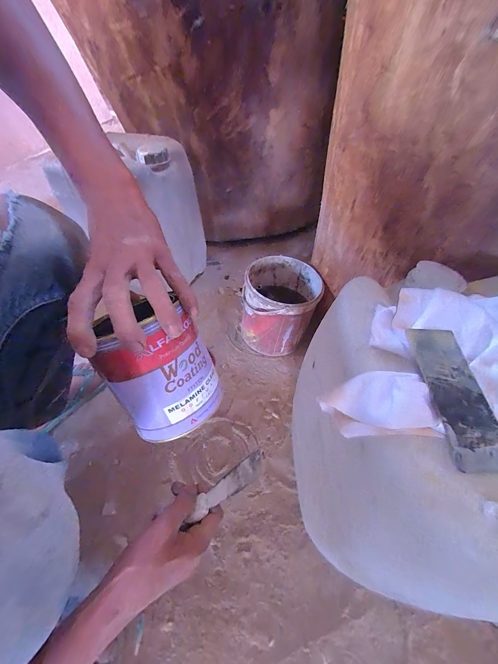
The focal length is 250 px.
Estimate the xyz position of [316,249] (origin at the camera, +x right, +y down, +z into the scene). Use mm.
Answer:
(160, -197, 599)

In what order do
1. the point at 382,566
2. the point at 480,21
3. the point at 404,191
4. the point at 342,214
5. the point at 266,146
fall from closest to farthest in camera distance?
1. the point at 382,566
2. the point at 480,21
3. the point at 404,191
4. the point at 342,214
5. the point at 266,146

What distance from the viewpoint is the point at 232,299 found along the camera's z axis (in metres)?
0.805

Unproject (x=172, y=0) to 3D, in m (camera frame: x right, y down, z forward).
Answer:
(-0.139, -0.601, 0.457)

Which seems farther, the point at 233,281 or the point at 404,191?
the point at 233,281

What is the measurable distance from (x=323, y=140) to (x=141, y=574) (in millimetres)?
989

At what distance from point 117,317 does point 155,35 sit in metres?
0.629

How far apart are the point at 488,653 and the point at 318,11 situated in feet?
3.557

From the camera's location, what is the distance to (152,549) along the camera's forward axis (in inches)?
10.35

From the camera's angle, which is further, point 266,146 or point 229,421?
point 266,146

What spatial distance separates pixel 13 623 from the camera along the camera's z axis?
0.372 feet

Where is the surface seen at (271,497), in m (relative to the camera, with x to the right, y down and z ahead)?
(0.042, 0.312, 0.473)

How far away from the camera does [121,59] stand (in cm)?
54.9

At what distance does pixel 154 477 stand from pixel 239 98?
92.6cm

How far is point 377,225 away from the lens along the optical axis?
1.294 ft

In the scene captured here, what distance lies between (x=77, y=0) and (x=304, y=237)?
80.6 cm

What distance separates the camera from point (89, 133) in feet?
0.794

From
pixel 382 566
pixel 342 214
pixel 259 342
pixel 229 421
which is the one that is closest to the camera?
pixel 382 566

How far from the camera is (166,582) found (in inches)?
10.20

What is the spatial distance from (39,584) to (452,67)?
51.8 cm

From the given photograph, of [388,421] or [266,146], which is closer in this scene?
[388,421]

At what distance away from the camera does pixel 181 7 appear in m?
0.468

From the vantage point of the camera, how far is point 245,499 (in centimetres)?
47.1
